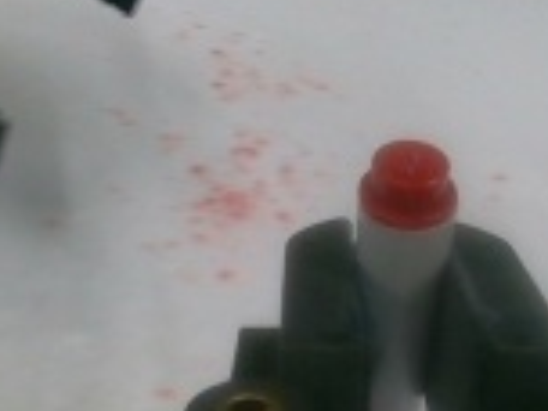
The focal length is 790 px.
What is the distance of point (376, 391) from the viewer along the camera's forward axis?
9.8 cm

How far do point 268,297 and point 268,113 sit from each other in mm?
94

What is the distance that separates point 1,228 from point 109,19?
5.14 inches

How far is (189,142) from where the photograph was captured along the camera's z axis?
0.938ft

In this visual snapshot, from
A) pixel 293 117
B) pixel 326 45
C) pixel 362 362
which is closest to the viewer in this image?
pixel 362 362

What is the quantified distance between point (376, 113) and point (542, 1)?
141 millimetres

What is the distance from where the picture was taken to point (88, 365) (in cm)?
21.0

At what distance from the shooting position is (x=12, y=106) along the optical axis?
295mm

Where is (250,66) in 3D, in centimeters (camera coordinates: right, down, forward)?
(-0.9, -5.6, 32.5)

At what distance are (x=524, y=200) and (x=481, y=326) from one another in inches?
8.15

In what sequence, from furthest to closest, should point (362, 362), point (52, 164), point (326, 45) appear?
point (326, 45)
point (52, 164)
point (362, 362)

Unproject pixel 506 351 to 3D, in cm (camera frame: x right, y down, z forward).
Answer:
(2.3, 1.4, 7.4)

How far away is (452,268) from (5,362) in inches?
6.04

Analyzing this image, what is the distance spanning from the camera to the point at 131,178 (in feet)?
0.880

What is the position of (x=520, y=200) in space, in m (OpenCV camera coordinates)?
(0.088, -0.002, 0.273)

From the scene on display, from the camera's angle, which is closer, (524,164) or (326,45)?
(524,164)

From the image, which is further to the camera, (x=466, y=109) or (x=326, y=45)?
(x=326, y=45)

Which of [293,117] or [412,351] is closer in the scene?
[412,351]

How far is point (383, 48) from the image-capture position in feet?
1.130

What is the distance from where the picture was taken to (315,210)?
0.262 meters

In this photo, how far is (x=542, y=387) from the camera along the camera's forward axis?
0.241 ft

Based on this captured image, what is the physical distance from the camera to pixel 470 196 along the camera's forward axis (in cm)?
27.3

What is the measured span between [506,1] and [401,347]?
32.9cm
